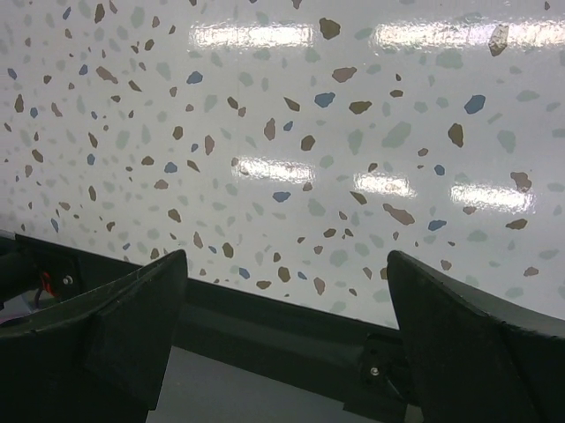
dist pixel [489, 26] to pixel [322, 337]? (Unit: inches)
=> From pixel [489, 26] to pixel [322, 337] it is 12.7 inches.
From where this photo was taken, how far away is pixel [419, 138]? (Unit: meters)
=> The depth of pixel [419, 138] is 0.289 meters.
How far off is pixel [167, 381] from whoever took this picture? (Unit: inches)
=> Pixel [167, 381] has a depth from the camera of 19.9 inches.
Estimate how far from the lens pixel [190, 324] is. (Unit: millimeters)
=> From the viewpoint of this photo, pixel [190, 324] is 451 millimeters away.
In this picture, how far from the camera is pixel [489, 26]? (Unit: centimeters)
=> Pixel [489, 26] appears at a camera distance of 24.9 centimeters.
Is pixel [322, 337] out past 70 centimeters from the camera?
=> No.
